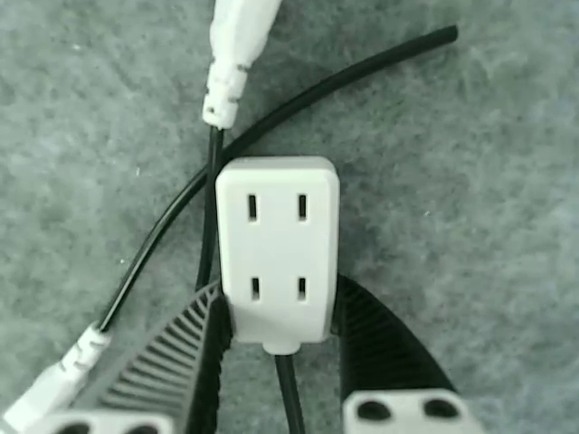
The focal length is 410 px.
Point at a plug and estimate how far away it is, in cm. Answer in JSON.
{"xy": [278, 202], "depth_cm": 9.3}
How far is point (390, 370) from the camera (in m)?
0.08
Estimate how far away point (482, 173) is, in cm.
11.9
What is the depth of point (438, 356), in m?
0.14
